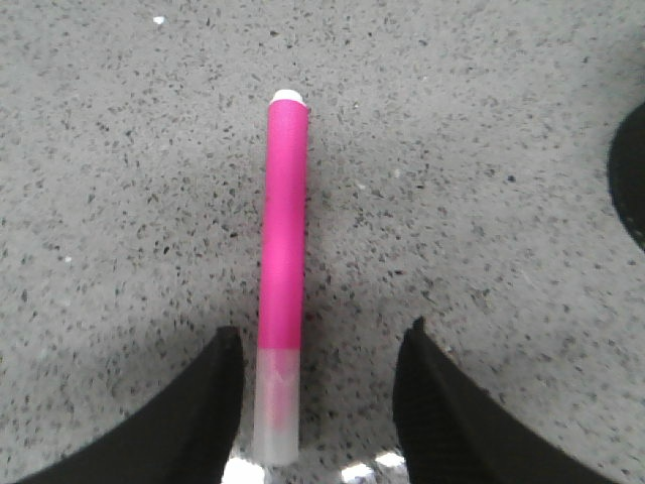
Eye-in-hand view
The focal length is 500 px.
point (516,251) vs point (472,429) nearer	point (472,429)
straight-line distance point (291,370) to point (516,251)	10 centimeters
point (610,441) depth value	18 centimeters
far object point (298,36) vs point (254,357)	point (298,36)
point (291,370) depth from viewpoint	17 centimeters
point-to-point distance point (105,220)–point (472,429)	16 centimeters
